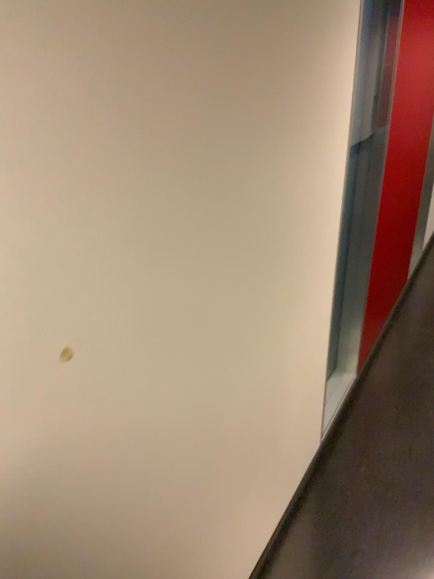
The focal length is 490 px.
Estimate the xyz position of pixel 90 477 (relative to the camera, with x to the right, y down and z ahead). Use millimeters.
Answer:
(-158, 244, 612)

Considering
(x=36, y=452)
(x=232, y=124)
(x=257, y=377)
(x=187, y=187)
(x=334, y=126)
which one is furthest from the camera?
(x=334, y=126)

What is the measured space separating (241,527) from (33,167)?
3.38ft

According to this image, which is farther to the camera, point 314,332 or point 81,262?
point 314,332

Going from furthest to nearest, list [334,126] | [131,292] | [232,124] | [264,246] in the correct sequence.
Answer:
[334,126] > [264,246] > [232,124] > [131,292]

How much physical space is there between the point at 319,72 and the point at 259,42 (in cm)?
29

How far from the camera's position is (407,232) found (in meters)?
2.31

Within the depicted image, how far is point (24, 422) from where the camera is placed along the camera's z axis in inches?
19.6

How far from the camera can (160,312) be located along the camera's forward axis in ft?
2.21

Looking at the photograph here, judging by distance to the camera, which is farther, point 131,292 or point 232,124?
point 232,124

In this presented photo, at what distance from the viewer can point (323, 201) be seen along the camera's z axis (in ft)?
3.98

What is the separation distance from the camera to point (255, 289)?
0.95 meters

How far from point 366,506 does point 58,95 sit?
1.59 metres

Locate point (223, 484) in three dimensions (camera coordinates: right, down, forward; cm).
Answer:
(2, 42, 102)

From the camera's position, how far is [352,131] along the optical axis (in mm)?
1610

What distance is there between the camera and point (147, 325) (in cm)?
65

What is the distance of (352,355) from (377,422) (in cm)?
28

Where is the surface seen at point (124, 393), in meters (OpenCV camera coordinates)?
(-0.12, 0.15, 0.64)

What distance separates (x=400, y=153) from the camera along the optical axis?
200cm

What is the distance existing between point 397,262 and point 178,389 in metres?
1.95

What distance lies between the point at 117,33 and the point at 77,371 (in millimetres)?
365

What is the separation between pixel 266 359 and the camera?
3.55 feet
